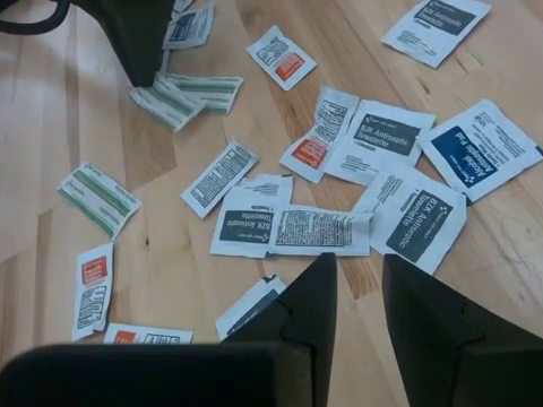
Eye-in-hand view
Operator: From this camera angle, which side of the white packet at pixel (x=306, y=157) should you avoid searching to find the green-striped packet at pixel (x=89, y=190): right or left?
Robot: right
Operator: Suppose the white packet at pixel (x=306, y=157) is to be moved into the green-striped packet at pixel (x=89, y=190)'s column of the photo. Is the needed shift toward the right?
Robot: no
